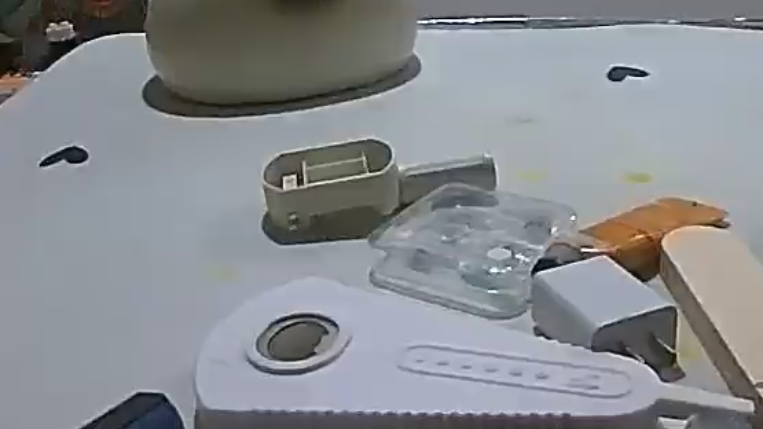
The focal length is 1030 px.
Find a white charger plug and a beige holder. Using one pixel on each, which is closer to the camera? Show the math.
White charger plug: pixel (604, 311), depth ~ 36.4 cm
Beige holder: pixel (336, 187), depth ~ 46.9 cm
Compare the depths: 36.4 < 46.9
Closer to the camera: white charger plug
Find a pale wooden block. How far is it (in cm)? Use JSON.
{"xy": [755, 325], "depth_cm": 36.9}
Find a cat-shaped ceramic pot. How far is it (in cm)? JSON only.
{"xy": [281, 14], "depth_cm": 60.9}
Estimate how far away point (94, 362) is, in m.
0.371
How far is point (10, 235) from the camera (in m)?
0.468
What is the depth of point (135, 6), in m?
1.174
